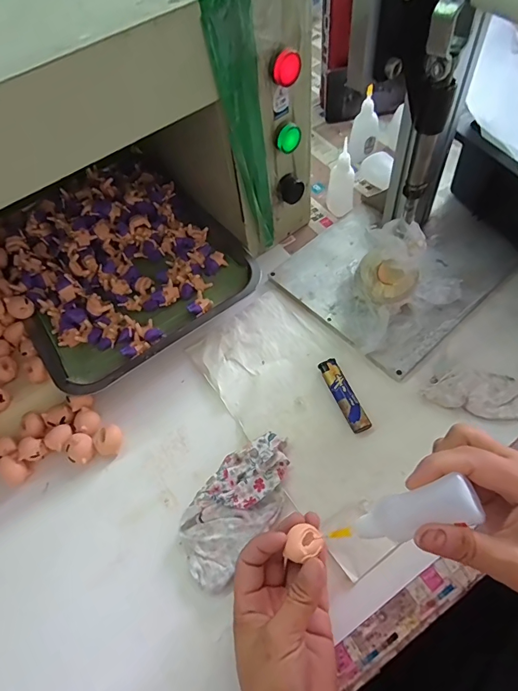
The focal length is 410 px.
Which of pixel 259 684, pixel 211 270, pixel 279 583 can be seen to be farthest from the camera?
pixel 211 270

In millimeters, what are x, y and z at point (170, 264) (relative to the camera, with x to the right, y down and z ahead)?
(-111, -102, 516)

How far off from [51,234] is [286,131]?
0.33 metres

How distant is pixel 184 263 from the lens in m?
0.51

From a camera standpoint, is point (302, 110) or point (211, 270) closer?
point (302, 110)

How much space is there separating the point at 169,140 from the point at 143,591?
1.835 ft

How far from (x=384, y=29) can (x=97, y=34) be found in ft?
0.63

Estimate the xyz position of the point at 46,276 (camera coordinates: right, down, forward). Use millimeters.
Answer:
(-263, -86, 508)

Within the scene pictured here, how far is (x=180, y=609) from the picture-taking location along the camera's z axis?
344 millimetres

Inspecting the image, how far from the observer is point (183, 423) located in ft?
1.41

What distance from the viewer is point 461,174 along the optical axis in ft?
1.66

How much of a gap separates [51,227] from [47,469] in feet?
1.00

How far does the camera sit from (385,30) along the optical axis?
0.25 m

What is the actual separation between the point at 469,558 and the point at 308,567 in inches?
4.33

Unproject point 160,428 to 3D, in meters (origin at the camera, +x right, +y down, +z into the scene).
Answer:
(-0.103, 0.087, 0.431)

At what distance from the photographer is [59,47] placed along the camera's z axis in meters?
0.28

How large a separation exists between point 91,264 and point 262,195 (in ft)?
0.74

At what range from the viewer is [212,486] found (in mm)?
377

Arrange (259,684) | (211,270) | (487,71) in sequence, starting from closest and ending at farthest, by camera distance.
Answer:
(259,684), (487,71), (211,270)

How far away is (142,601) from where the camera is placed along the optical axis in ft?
1.16

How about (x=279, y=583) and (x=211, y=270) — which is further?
(x=211, y=270)

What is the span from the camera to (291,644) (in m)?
0.27

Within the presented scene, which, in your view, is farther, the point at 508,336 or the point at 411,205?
the point at 508,336
